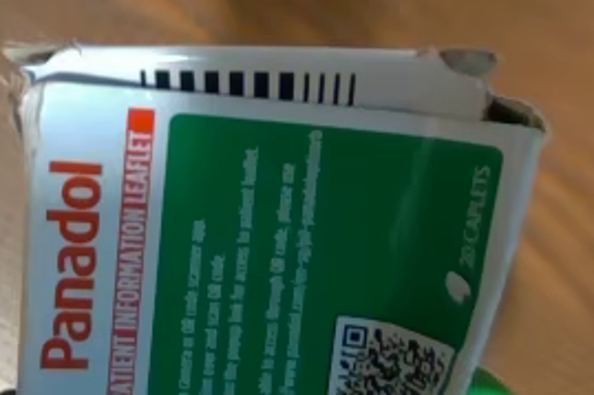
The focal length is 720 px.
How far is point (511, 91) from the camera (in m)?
0.295
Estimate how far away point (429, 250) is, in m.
0.072
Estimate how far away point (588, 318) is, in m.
0.320
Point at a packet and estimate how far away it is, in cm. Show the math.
Pixel: (283, 186)
Endpoints: (25, 310), (495, 310)
Size in the image = 495 - 25 = 470 px
Physical size ≈ 4.8 cm
Distance from the camera = focal length × physical size / size in the image = 720 × 4.8 / 470 = 7.4 cm
